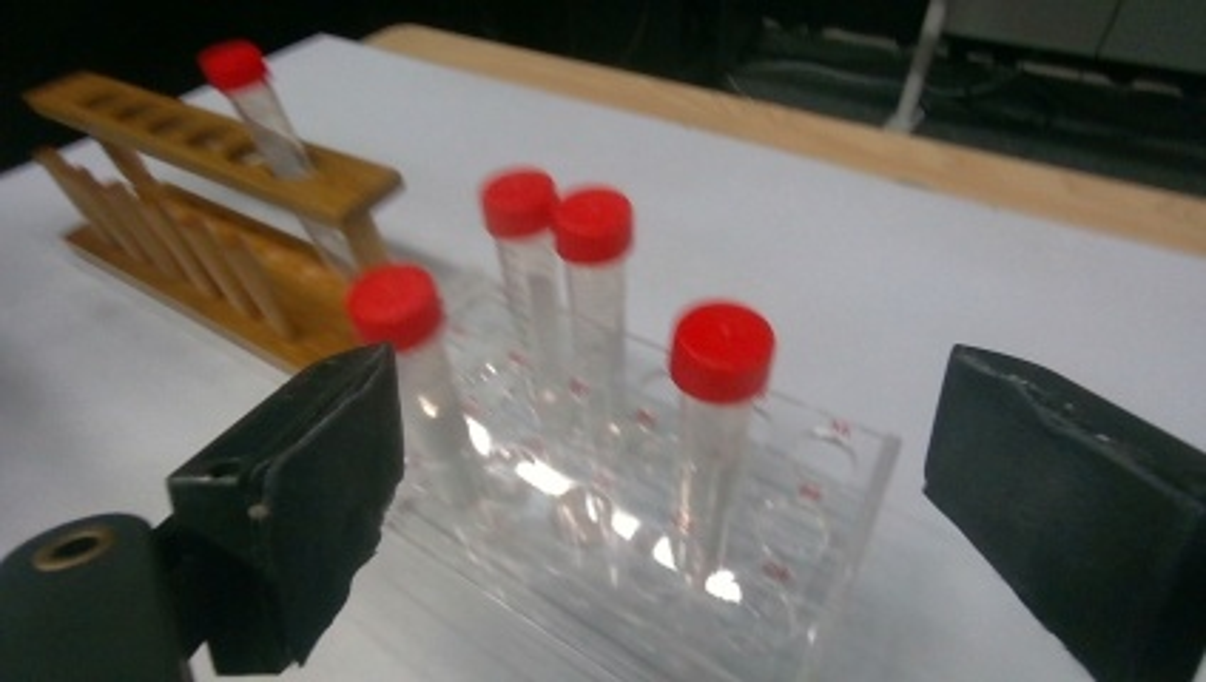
- the red cap at (721, 350) z distance from camera: 12.1 centimetres
- width across the red cap at (721, 350): 1.9 centimetres
